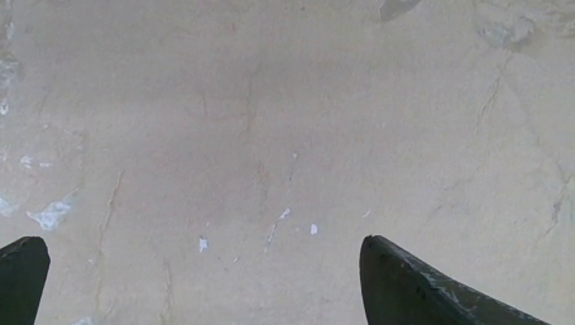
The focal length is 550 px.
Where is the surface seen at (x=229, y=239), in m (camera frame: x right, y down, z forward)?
(-0.036, 0.047, 0.330)

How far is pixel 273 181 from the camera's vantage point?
1.108ft

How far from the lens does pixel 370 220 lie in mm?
362

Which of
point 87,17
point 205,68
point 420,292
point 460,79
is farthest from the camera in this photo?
point 460,79

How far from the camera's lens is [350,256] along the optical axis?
35.8 cm

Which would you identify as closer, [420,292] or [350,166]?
[420,292]

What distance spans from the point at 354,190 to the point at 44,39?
8.19 inches

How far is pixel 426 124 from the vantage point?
0.373 meters

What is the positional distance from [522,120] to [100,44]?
0.952 feet

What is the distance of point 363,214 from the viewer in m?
0.360

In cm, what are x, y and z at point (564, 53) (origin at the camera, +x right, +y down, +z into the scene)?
(19.6, -7.8, 40.8)

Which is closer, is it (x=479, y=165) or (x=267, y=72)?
(x=267, y=72)

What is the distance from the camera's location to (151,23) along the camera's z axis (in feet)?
1.010

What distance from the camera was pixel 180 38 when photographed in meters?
0.314

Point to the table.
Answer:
(258,101)

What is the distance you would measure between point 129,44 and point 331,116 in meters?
0.132

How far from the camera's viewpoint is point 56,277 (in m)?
0.296

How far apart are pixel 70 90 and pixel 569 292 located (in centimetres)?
37.6
